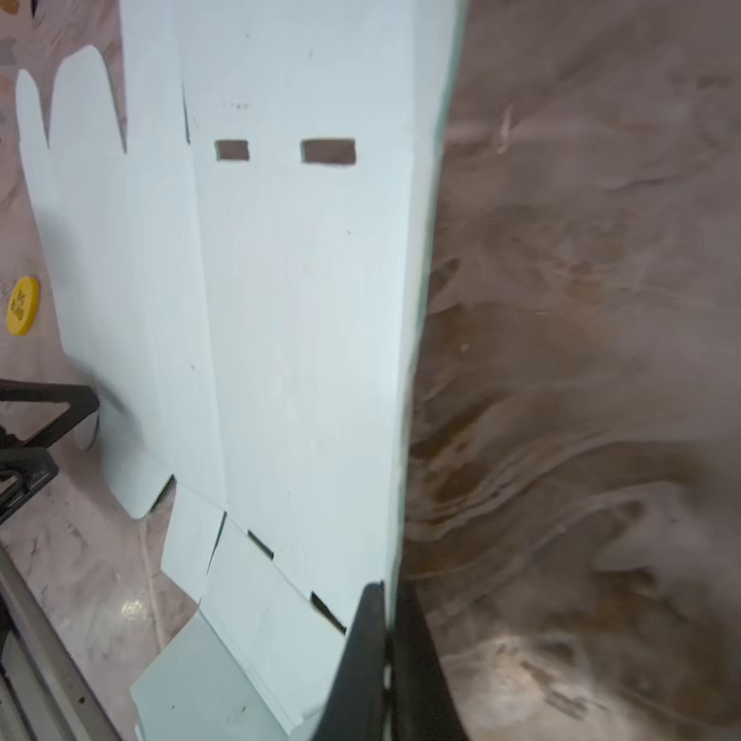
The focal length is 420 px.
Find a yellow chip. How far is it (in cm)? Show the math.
Position in the image: (25, 297)
Opposite edges: (14, 334), (31, 277)
Size in pixels = √((31 - 14)² + (334 - 277)²) = 59 px
Physical size ≈ 4.9 cm
Depth = focal length × physical size / size in pixels = 420 × 4.9 / 59 = 34.9 cm
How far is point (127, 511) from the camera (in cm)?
24.3
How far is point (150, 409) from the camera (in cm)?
22.3
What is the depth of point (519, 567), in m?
0.130
